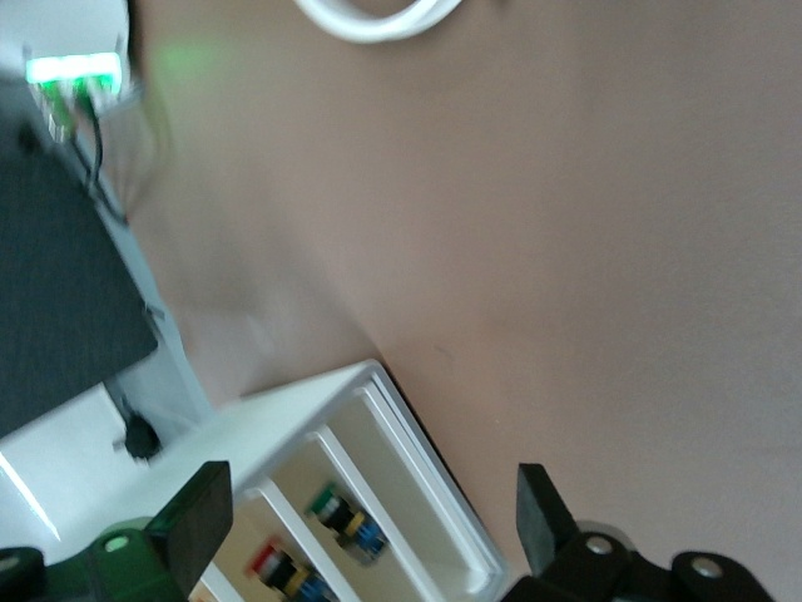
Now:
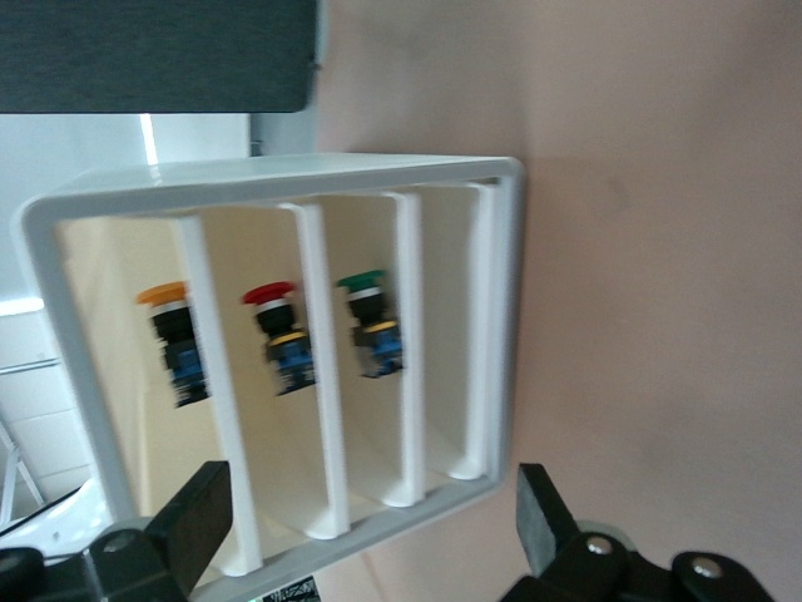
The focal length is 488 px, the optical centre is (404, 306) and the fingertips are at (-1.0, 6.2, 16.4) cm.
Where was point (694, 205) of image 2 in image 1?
[488, 343]
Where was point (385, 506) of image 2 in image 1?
out of view
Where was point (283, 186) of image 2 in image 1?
[243, 487]
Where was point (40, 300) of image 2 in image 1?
out of view
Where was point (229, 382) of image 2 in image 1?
out of view
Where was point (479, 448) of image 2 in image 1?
[473, 555]
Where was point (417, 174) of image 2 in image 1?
[321, 413]
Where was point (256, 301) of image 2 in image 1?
[258, 568]
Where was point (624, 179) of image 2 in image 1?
[442, 343]
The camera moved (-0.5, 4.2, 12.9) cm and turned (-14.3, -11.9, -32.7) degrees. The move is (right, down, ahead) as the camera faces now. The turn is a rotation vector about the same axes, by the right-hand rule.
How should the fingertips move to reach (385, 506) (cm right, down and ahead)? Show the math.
Match in image 1: out of view, so can't triangulate
Depth by eye ≈ 39.6 cm
Right of the camera = (x − centre x) × depth / focal length = (385 − 404) × 39.6 / 488 = -1.5 cm
Down from the camera = (y − centre y) × depth / focal length = (506 − 306) × 39.6 / 488 = 16.2 cm
Offset = (right, down, depth) − fingertips = (-1.5, 16.2, 39.6) − (-1.0, 6.2, 16.4) = (-0.5, 10.0, 23.2) cm
Is that point where the fingertips would close? no
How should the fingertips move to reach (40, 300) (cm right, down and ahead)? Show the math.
Match in image 1: out of view, so can't triangulate
Depth by eye ≈ 22.5 cm
Right of the camera ≈ -17.0 cm
Down from the camera ≈ -0.3 cm
Offset = (right, down, depth) − fingertips = (-17.0, -0.3, 22.5) − (-1.0, 6.2, 16.4) = (-16.0, -6.5, 6.1) cm
Is that point where the fingertips would close? no
